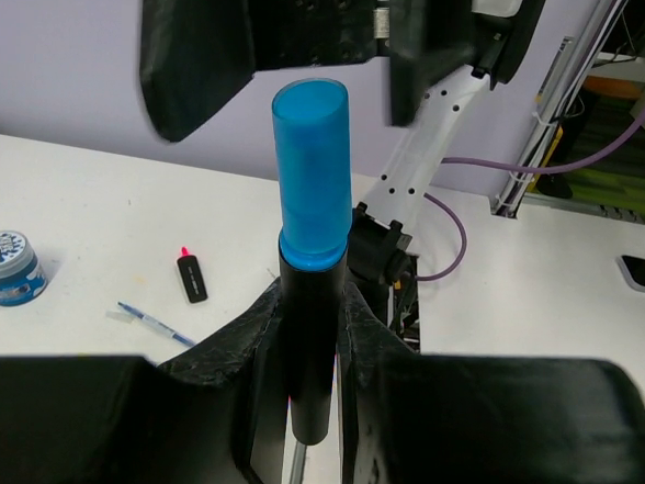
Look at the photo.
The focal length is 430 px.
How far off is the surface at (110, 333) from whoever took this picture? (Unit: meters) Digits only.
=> 0.524
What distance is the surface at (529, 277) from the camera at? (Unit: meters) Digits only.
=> 0.676
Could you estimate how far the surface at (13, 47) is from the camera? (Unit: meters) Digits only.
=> 0.724
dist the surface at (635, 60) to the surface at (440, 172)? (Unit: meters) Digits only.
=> 0.337
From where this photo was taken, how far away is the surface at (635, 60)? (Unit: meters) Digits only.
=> 0.644
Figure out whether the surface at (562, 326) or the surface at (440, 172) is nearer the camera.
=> surface at (562, 326)
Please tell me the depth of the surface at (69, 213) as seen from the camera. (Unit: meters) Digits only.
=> 0.665
